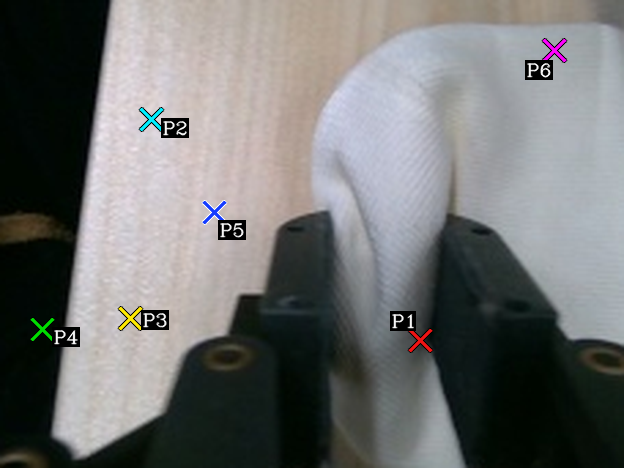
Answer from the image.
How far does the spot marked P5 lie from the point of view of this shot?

11.6cm.

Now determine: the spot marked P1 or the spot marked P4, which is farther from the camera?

The spot marked P4.

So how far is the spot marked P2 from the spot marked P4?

12.5cm.

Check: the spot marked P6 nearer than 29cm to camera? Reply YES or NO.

YES.

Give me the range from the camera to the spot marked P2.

11.9cm.

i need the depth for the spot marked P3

11.1cm.

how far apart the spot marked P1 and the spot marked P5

4.7cm.

